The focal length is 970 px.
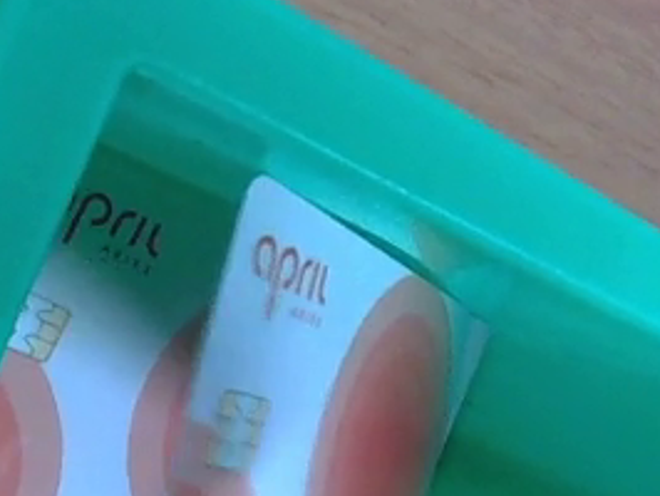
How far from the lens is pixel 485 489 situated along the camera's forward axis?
0.538 ft

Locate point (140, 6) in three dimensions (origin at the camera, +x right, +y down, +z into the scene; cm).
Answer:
(-1.6, -2.0, 8.1)

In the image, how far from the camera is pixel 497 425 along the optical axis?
0.544 ft

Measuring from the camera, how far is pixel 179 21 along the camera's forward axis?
83mm

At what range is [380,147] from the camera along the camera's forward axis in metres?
0.096

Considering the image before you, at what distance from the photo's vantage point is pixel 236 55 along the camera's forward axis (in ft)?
0.284

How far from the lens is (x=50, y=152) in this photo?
0.077 m

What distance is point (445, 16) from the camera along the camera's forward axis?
7.14 inches

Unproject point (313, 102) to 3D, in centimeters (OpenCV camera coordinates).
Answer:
(-0.2, -1.3, 9.1)

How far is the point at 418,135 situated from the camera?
99 mm

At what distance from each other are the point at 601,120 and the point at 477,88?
32 mm

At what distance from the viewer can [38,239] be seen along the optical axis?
0.076 meters

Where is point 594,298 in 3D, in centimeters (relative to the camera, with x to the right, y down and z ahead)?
(2.9, 0.6, 11.2)

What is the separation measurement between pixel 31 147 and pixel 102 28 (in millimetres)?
12

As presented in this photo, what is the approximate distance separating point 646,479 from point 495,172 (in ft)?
0.200
